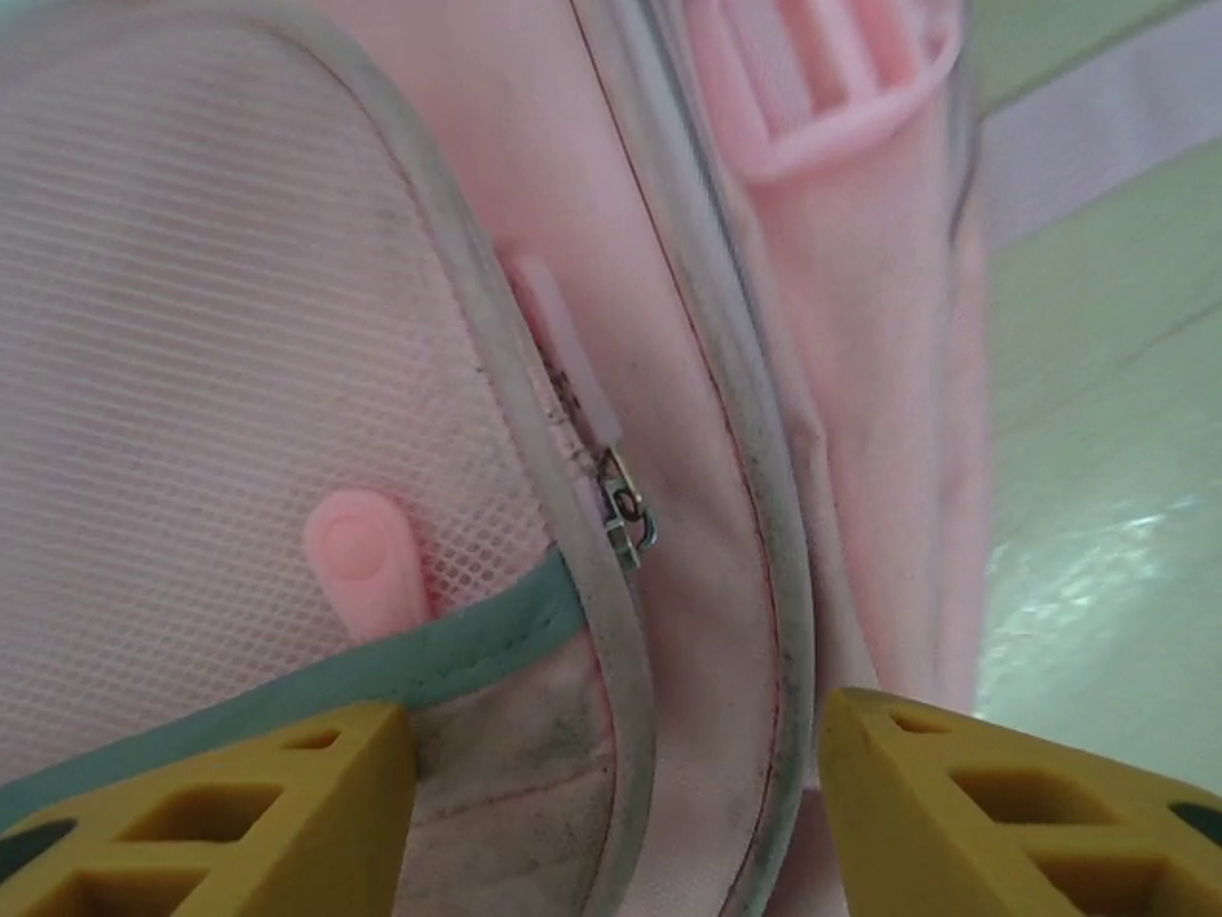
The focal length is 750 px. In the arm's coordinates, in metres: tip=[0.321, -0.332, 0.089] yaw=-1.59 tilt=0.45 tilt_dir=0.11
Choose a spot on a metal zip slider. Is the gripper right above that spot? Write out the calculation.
Metal zip slider: at (625, 518)
Going straight down, the gripper lands at: (620, 736)
Offset right in the image ~ 0.000 m
Offset up in the image ~ 0.027 m
Image right, in the arm's axes = (cos(yaw), sin(yaw)) = (cos(-1.59), sin(-1.59)) = (-0.019, -1.000)
Image up, in the arm's axes = (-sin(yaw), cos(yaw)) = (1.000, -0.019)
Move = offset right * image right + offset up * image up = 0.000 * (-0.019, -1.000) + 0.027 * (1.000, -0.019) = (0.027, -0.001) m
Target = tip + move = (0.321, -0.332) + (0.027, -0.001) = (0.348, -0.333) m
Distance to move = sqrt(0.027**2 + (-0.001)**2) = 0.027 m
Lined up (within 0.02 m)? 0.027 >= 0.02, so no
